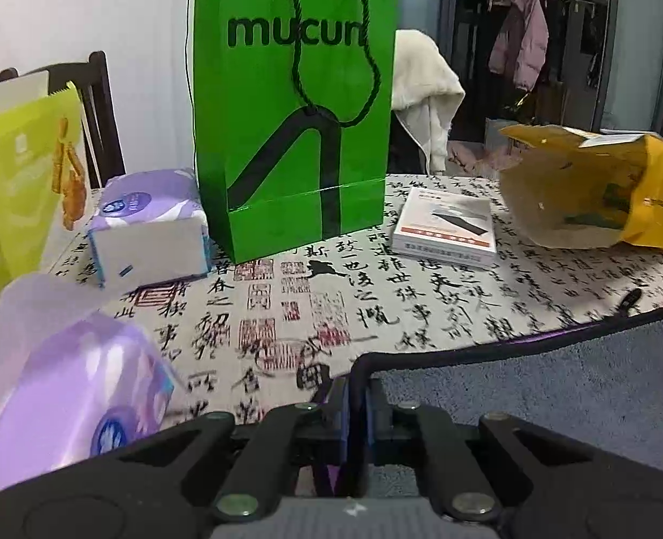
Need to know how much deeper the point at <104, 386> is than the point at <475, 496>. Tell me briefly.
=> 9.3 cm farther.
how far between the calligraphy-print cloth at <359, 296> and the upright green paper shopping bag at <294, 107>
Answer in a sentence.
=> It's about 16.6 cm.
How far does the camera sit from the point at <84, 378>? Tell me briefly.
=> Maybe 14.7 cm.
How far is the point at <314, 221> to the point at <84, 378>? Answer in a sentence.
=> They're about 26.8 cm apart.
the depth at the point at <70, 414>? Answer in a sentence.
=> The point at <70, 414> sits about 13.2 cm away.
